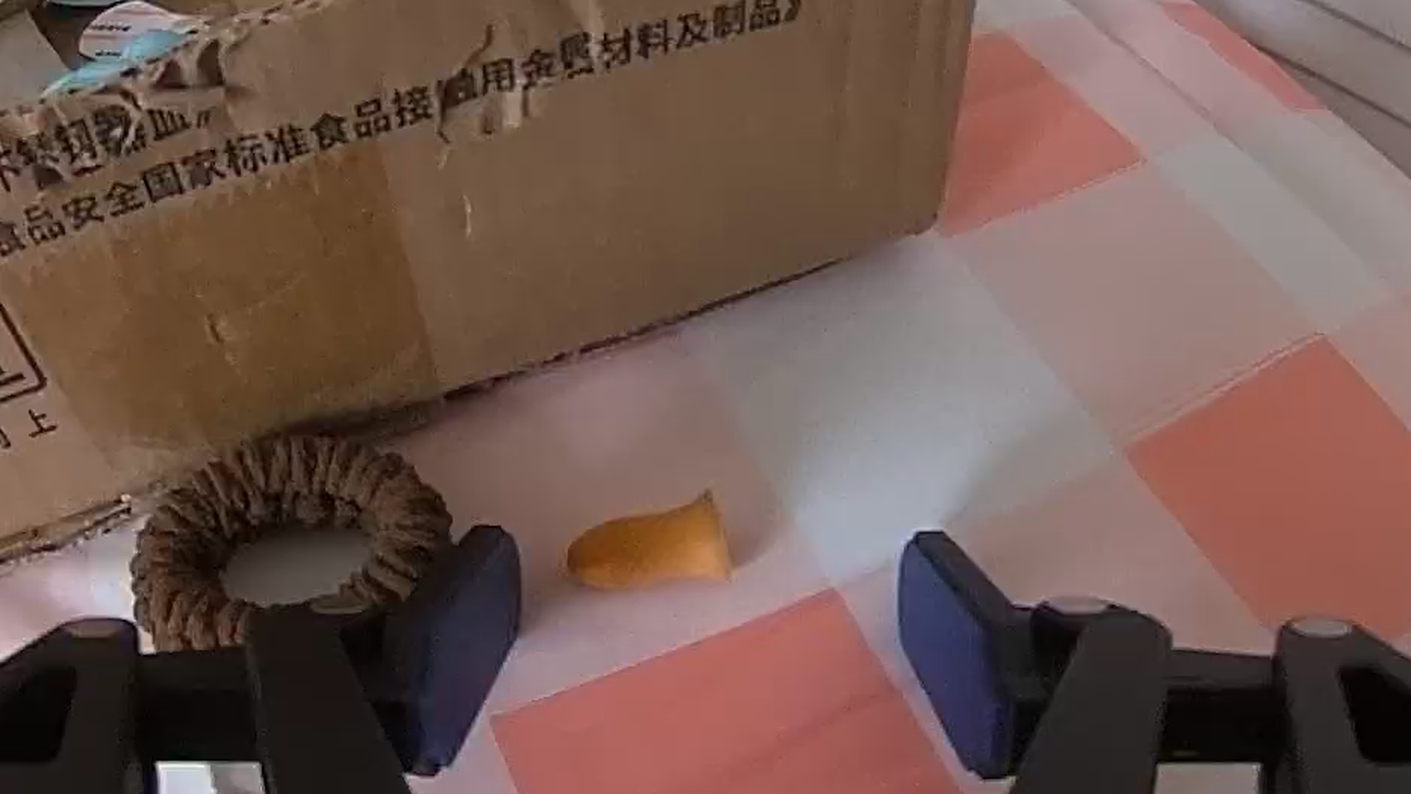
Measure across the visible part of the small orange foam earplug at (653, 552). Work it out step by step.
Physical size ≈ 2.3 cm
Opposite edges: (567, 576), (726, 533)
Size in the image = √((726 − 567)² + (576 − 533)²) = 165 px
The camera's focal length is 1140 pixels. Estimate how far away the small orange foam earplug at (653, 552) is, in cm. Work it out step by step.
Distance from the camera = focal length × physical size ÷ size in the image = 1140 × 2.3 ÷ 165 = 15.9 cm
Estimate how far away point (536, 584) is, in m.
0.155
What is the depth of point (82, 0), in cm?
23.0
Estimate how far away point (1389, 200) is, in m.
0.220
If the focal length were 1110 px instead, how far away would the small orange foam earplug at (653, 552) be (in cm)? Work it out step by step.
Distance from the camera = focal length × physical size ÷ size in the image = 1110 × 2.3 ÷ 165 = 15.5 cm
